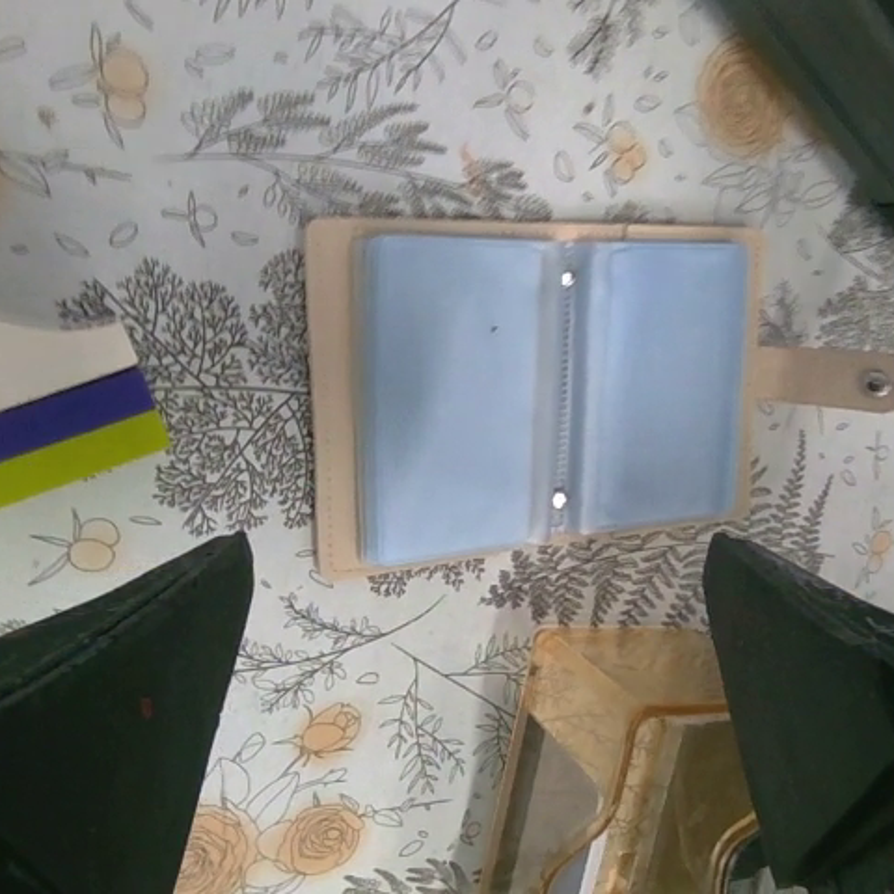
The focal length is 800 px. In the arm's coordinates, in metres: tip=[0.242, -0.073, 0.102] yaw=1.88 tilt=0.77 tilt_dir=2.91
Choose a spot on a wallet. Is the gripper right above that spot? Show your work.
Wallet: pixel (541, 371)
Spot straight below the gripper: (345, 456)
Offset right in the image ≈ 0.060 m
Offset up in the image ≈ 0.022 m
Image right, in the arm's axes = (cos(yaw), sin(yaw)) = (cos(1.88), sin(1.88)) = (-0.304, 0.953)
Image up, in the arm's axes = (-sin(yaw), cos(yaw)) = (-0.953, -0.304)
Move = offset right · image right + offset up · image up = 0.060 · (-0.304, 0.953) + 0.022 · (-0.953, -0.304) = (-0.039, 0.050) m
New position = tip + move = (0.242, -0.073) + (-0.039, 0.050) = (0.203, -0.023) m
Distance to move = √((-0.039)² + 0.050²) = 0.063 m
Lined up (within 0.02 m)? 0.063 ≥ 0.02, so no
